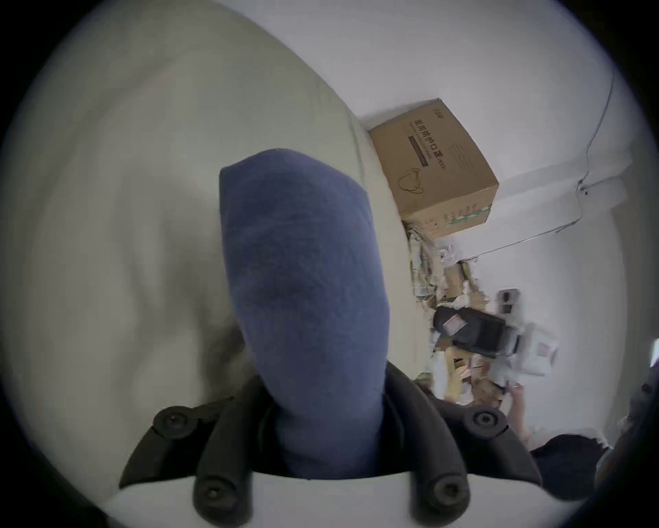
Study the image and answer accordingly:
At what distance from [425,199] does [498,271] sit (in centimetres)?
359.9

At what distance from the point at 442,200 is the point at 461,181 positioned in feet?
0.48

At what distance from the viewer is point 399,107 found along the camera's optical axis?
83.6 centimetres

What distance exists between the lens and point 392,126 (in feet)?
3.15

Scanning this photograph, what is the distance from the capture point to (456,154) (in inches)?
30.35

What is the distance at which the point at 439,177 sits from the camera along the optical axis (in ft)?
2.77

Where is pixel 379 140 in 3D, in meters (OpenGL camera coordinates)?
(0.307, 0.764, -1.018)

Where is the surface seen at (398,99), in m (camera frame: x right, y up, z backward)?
(0.382, 0.919, -0.784)

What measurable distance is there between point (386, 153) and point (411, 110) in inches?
13.49

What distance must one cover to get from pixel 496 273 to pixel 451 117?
364.5 centimetres

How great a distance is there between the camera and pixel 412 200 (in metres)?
0.94

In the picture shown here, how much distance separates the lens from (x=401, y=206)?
0.98 m

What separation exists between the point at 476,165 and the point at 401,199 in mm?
463

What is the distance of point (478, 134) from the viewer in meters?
0.89

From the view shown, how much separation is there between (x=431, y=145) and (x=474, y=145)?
0.792 ft

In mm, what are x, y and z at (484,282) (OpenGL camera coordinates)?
(3144, -354, -3144)

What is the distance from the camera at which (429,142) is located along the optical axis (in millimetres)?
849

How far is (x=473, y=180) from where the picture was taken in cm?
73.8
